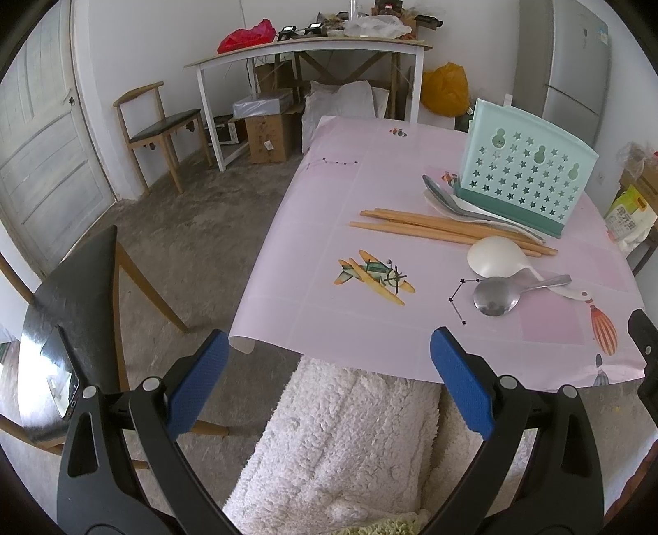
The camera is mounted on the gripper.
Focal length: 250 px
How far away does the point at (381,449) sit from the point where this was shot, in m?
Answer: About 0.154 m
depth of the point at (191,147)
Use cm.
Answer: About 162.7 cm
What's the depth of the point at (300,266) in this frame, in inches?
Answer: About 9.3 in
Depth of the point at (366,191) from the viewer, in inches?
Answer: About 12.5 in
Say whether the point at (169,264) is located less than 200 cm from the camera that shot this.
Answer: Yes
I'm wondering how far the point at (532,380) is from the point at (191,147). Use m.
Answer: About 2.193 m
